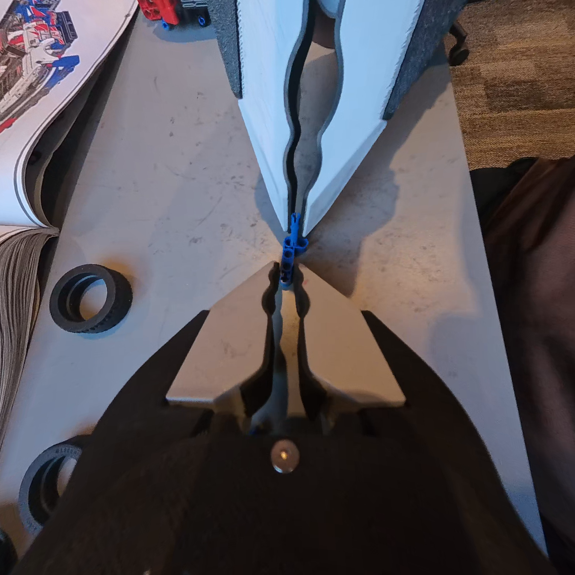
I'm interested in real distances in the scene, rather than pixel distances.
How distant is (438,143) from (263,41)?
138 millimetres

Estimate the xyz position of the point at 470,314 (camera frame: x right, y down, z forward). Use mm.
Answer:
(106, 16, 141)

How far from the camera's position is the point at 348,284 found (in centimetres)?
15.0

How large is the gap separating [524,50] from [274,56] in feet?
5.28

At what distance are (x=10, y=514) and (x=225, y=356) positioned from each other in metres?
0.18

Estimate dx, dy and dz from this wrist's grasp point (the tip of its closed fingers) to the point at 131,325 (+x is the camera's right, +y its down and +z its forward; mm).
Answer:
(-100, 39, 2)

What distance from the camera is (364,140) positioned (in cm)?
10.0

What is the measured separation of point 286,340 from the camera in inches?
5.72

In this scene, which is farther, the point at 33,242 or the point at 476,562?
the point at 33,242

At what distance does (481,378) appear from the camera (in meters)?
0.13

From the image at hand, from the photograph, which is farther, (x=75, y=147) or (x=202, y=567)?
(x=75, y=147)

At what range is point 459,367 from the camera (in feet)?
0.44

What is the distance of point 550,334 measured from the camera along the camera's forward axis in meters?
0.14

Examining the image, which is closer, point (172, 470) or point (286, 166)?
point (172, 470)

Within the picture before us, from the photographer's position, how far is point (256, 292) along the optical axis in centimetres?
10.4

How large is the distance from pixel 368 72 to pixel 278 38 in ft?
0.12

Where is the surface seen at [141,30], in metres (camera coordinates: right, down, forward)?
(-0.130, -0.229, 0.214)

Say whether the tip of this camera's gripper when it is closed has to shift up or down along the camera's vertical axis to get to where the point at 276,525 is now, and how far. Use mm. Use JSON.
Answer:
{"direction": "down", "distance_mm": 56}

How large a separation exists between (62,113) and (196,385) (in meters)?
0.24

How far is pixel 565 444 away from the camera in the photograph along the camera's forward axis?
136 millimetres

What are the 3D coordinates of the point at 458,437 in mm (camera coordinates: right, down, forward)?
(40, 35, 57)

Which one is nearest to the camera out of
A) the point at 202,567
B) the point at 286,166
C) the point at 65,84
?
the point at 202,567

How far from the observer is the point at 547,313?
145 mm

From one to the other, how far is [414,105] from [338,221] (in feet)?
0.35

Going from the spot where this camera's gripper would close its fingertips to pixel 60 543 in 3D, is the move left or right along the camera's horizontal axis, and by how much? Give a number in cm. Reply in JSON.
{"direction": "left", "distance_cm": 3.9}

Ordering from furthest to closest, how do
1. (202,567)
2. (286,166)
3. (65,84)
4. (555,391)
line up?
1. (65,84)
2. (555,391)
3. (286,166)
4. (202,567)

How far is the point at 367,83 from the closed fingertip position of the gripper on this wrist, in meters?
0.09
